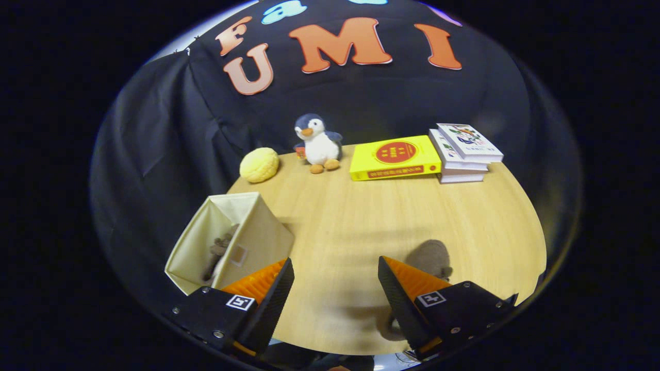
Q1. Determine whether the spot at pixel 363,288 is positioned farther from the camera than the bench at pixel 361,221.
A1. nope

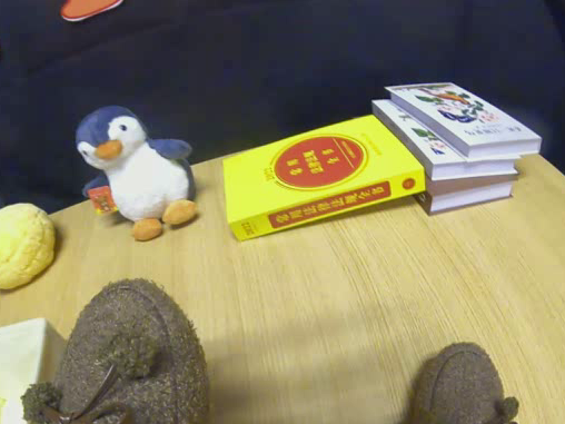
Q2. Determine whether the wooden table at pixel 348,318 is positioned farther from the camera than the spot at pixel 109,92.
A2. nope

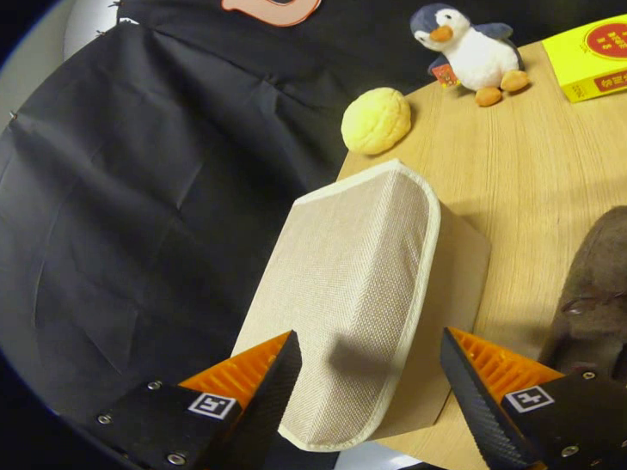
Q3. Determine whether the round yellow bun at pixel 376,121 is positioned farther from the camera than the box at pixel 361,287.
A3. yep

